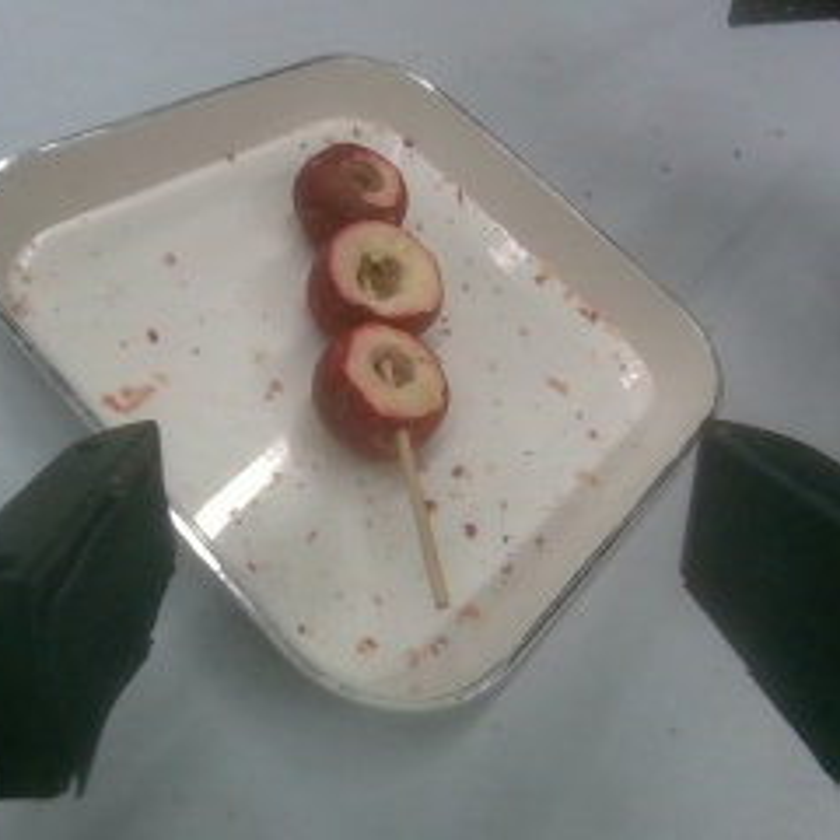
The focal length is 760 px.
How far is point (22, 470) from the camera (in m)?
0.152
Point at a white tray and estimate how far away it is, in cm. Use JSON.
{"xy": [134, 250], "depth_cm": 18.5}
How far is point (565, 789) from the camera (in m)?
0.151
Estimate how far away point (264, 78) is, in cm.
20.9
